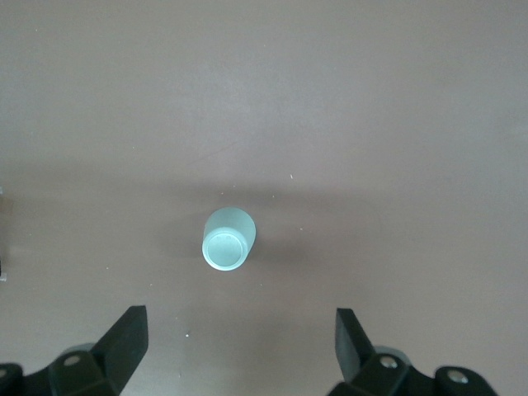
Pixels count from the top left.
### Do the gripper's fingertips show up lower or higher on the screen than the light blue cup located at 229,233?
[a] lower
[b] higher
a

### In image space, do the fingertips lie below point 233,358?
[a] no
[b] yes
a

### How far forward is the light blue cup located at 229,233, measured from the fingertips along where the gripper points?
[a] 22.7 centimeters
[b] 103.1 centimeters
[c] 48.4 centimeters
a

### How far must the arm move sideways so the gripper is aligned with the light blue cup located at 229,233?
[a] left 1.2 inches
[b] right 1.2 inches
a

